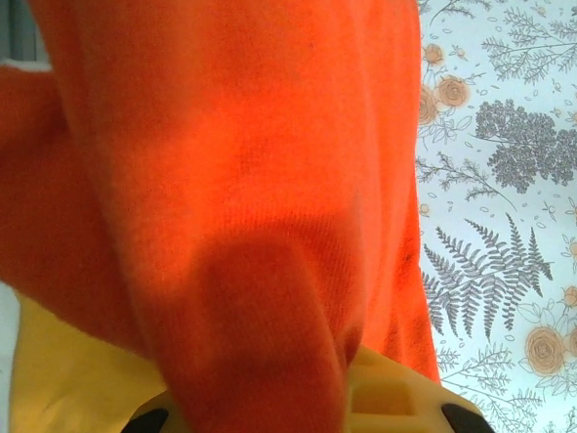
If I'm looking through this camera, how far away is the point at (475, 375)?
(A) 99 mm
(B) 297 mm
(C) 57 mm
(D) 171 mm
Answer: B
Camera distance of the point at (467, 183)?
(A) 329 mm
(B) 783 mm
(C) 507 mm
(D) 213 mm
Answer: A
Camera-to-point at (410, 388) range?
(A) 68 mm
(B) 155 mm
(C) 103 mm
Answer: A
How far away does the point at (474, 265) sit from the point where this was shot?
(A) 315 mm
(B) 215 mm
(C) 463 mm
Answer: A
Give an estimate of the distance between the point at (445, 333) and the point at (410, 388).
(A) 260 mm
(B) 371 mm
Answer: A
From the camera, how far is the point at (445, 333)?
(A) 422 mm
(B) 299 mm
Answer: B
